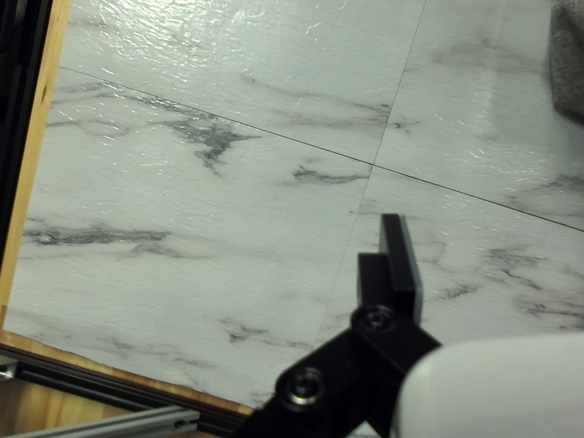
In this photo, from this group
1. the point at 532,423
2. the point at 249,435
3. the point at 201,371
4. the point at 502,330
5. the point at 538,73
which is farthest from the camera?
the point at 201,371

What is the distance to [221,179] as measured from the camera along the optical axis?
46.6 cm

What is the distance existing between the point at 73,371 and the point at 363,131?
1.234ft

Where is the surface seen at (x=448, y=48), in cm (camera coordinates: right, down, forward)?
(14.1, -15.3, 42.5)

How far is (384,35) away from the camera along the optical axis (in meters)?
0.430

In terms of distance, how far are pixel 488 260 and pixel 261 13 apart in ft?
1.016

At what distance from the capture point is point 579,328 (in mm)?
446

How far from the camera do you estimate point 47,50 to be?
47.2 centimetres

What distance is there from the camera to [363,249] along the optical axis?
0.460m

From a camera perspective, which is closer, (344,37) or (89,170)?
(344,37)

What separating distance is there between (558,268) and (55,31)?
0.519 meters

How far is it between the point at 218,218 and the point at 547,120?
0.319m

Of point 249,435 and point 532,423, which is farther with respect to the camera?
point 249,435

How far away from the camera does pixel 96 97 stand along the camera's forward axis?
1.535 feet

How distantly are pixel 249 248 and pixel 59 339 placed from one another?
0.216m

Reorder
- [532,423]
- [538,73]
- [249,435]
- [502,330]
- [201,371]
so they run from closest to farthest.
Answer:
[532,423] < [249,435] < [538,73] < [502,330] < [201,371]

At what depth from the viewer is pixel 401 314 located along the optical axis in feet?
0.355

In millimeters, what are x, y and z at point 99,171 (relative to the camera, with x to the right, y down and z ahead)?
(-181, -44, 478)

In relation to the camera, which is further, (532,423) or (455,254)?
(455,254)

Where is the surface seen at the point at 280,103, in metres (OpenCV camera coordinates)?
(-0.010, -0.106, 0.450)

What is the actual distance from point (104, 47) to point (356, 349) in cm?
44.3

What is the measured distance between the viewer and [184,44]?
0.452m

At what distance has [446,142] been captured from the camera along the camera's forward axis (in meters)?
0.437
